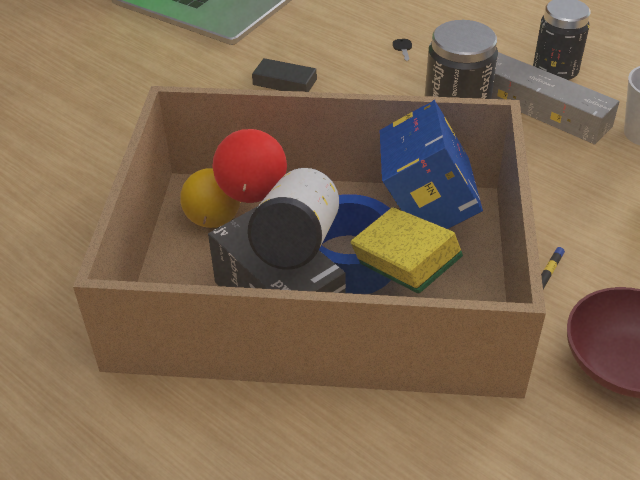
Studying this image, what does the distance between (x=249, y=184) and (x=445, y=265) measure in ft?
0.718

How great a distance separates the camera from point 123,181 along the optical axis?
0.854 m

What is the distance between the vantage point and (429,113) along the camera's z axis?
3.003ft

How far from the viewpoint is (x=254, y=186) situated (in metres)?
0.890

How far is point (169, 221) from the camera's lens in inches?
38.71

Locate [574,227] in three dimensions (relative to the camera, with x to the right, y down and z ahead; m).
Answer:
(0.281, -0.014, 0.971)

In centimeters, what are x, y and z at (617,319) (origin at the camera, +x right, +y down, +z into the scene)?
(29.2, 7.8, 86.3)

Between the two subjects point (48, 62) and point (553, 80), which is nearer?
point (553, 80)

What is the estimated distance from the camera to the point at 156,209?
980 millimetres

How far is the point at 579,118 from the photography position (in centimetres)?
106.6

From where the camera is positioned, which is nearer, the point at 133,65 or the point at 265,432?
the point at 265,432

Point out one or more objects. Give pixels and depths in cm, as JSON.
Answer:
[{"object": "jar", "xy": [461, 60], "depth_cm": 103.4}, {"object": "key", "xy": [403, 47], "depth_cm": 123.0}]

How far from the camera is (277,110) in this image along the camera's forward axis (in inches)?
37.97

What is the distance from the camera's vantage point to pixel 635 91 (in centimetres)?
102.5

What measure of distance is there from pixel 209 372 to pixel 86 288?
14.5 centimetres

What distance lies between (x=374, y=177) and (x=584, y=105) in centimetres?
27.5

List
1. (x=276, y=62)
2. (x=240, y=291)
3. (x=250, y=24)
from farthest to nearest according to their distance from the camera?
(x=250, y=24) > (x=276, y=62) > (x=240, y=291)

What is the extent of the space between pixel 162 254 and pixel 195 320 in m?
0.192
